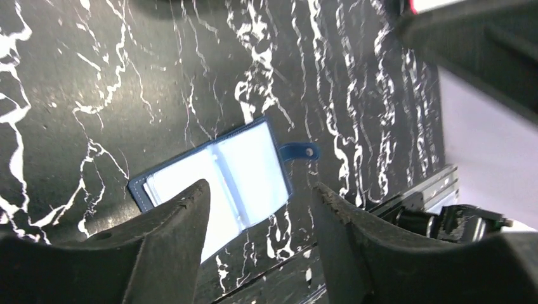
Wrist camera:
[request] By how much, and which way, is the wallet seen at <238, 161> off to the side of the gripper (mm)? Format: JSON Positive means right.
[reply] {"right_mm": -23}
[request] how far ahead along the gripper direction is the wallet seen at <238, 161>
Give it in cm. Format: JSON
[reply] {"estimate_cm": 8.7}
